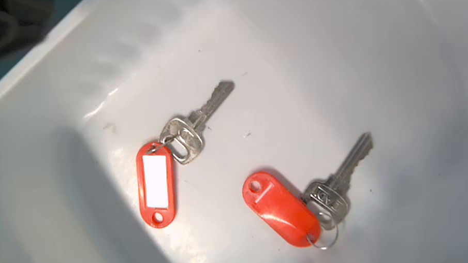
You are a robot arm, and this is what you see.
In a frame centered on the silver metal key seen at (181, 132) with image x pointing right, is the x coordinate of the red-tagged key seen at (282, 209) negative or positive?
Answer:
Positive.
With x increasing toward the image's left edge, which of the silver metal key seen at (181, 132) or the red-tagged key seen at (282, 209) has the smaller x?
Answer:
The red-tagged key.
